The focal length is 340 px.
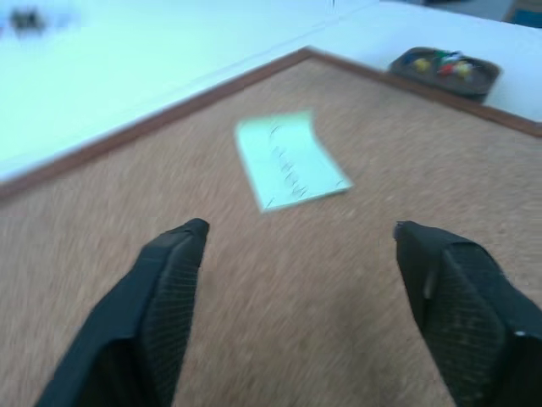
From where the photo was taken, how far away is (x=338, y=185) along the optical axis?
19.8cm

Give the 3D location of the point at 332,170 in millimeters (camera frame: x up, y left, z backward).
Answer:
(23, -39, -208)

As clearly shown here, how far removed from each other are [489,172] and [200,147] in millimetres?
191

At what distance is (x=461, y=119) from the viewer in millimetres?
256

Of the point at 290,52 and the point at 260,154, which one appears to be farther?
the point at 290,52

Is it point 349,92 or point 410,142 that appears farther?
point 349,92

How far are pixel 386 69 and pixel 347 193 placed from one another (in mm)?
216

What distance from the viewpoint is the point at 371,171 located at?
0.21 meters

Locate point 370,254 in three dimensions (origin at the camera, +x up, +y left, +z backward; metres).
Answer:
(-0.023, -0.049, -0.162)

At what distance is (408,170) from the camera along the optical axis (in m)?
0.21

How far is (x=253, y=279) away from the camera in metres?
0.15

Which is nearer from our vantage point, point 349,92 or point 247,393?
point 247,393

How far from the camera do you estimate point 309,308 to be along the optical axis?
141 mm

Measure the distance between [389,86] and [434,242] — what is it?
25.7 cm

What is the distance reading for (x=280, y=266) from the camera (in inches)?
6.16

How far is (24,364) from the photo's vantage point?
0.406 ft

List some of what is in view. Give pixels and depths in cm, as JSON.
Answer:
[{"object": "tray", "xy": [444, 70], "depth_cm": 30.2}]
